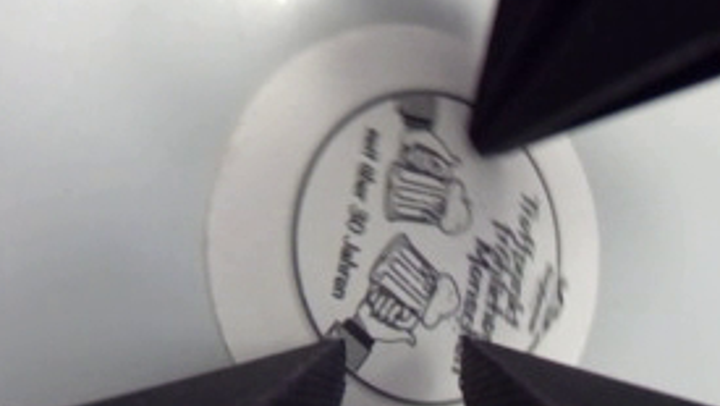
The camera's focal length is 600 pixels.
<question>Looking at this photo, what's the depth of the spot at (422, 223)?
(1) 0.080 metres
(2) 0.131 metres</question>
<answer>2</answer>
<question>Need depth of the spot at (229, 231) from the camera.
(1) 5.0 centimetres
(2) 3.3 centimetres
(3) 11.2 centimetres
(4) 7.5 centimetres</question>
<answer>3</answer>
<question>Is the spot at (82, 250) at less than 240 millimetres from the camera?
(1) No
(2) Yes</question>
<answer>2</answer>
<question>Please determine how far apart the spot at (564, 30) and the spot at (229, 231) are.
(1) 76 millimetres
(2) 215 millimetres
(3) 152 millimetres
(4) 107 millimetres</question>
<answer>1</answer>
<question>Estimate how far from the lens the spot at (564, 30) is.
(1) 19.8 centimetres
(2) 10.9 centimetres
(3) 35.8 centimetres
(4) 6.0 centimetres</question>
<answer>2</answer>
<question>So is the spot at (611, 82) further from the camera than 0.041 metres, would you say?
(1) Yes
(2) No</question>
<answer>1</answer>
